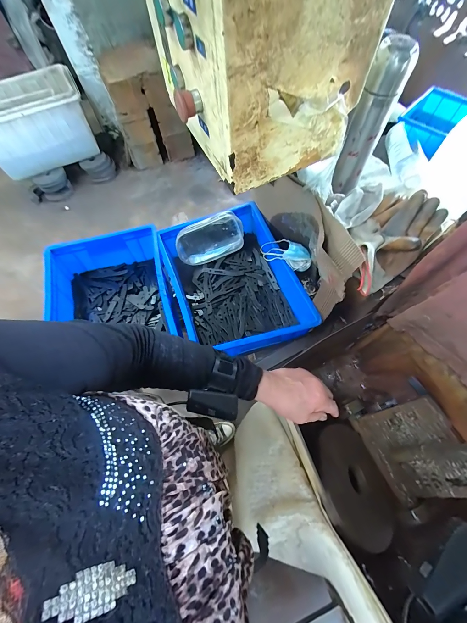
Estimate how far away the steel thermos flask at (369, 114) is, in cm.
45.8
